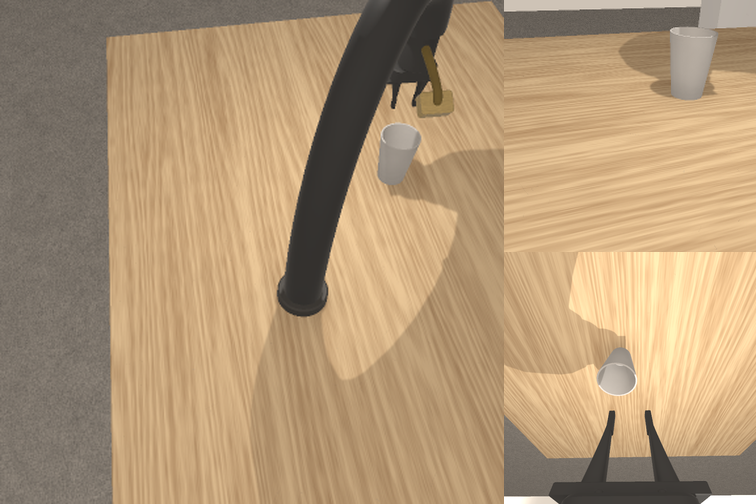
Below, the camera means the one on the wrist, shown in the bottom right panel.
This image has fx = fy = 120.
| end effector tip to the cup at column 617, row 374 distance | 7.1 in. |
